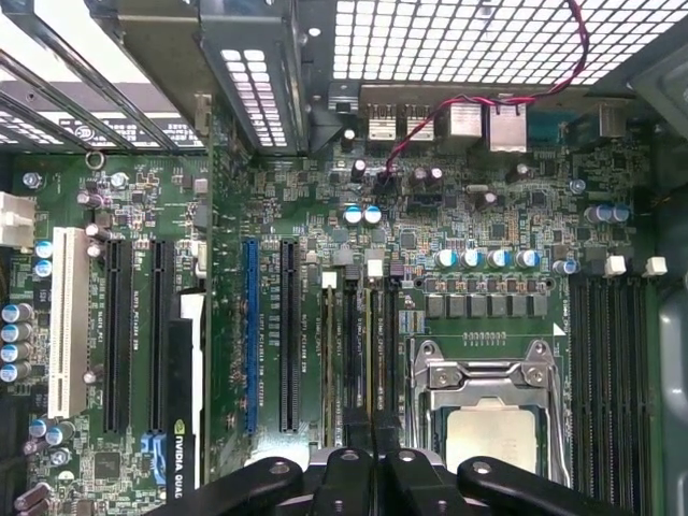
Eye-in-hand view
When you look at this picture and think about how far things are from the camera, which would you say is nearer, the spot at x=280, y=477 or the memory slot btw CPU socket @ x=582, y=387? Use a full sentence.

Of the spot at x=280, y=477 and the memory slot btw CPU socket @ x=582, y=387, the camera is closer to the spot at x=280, y=477.

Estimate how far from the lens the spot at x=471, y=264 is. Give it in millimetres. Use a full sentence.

The depth of the spot at x=471, y=264 is 205 millimetres.

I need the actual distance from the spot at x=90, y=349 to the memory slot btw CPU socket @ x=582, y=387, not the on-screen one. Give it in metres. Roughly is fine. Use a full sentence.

The Euclidean distance from the spot at x=90, y=349 to the memory slot btw CPU socket @ x=582, y=387 measures 0.24 metres.

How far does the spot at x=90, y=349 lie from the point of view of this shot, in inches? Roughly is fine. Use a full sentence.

The camera sees the spot at x=90, y=349 at a depth of 8 inches.

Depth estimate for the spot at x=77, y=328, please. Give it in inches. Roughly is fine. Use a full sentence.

From where the picture was taken, the spot at x=77, y=328 is about 8 inches away.

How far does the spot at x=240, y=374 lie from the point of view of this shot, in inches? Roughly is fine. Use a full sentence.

The spot at x=240, y=374 appears at a camera distance of 7 inches.

